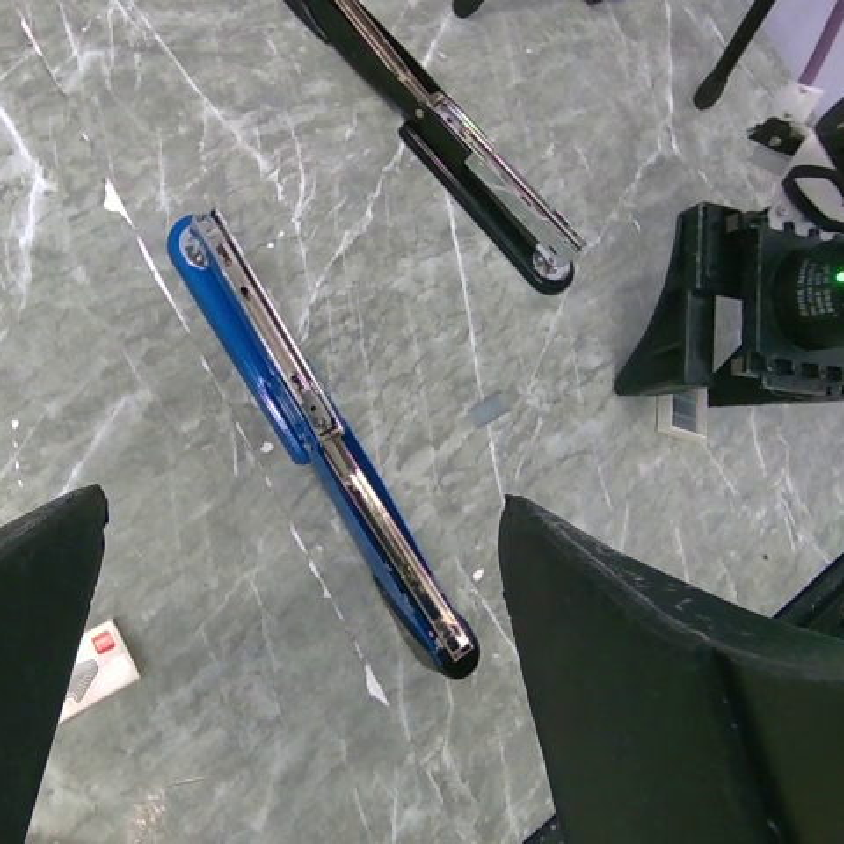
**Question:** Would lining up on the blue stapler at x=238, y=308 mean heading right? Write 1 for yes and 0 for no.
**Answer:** 0

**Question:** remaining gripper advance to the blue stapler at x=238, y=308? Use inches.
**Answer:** 7.9

